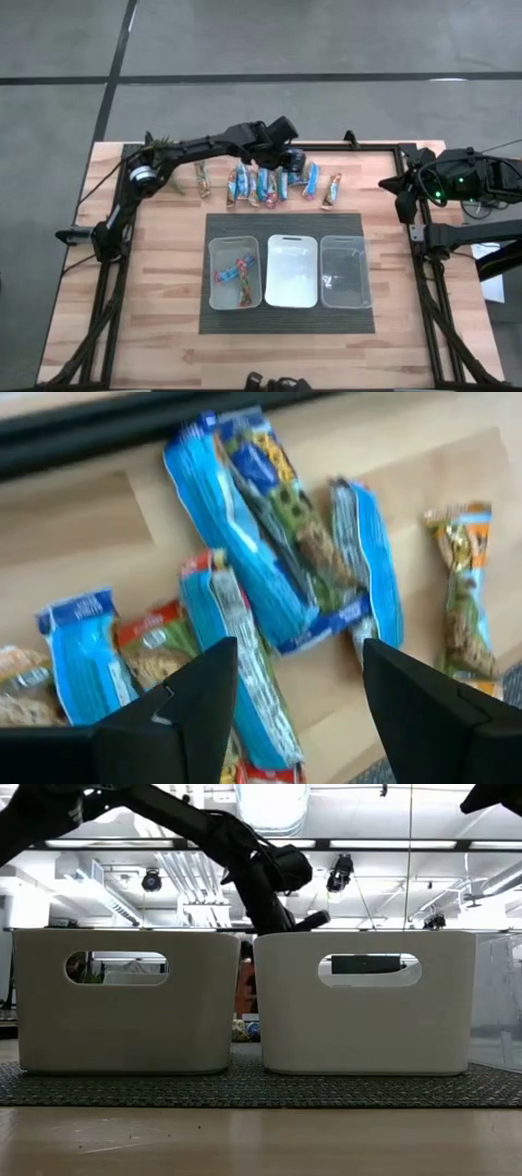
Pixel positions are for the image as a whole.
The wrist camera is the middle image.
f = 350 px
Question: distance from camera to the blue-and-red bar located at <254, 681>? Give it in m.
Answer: 0.177 m.

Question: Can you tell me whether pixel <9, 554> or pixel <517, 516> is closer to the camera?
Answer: Pixel <9, 554>.

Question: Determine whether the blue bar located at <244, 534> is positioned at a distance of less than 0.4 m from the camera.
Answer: Yes.

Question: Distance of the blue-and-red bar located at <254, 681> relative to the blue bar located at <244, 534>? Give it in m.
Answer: 0.074 m.

